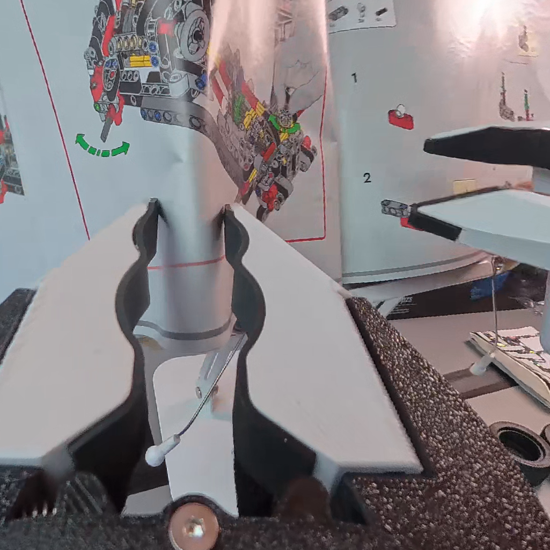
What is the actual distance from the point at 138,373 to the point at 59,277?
0.04 meters

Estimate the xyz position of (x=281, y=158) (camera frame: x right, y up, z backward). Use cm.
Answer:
(0.2, 5.3, -19.5)

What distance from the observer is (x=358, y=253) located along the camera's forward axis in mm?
252

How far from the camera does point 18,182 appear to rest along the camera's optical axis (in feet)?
0.56

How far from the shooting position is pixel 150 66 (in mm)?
128

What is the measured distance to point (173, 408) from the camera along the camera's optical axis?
0.37 metres

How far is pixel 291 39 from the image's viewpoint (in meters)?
0.19

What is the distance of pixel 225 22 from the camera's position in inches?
5.49

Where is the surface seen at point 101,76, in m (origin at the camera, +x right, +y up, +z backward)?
(-0.059, 0.068, -0.136)

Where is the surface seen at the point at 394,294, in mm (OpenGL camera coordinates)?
(67, -10, -273)

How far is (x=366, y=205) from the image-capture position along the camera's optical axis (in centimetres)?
25.0

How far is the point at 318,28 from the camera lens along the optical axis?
207 millimetres

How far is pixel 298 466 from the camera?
0.231 feet
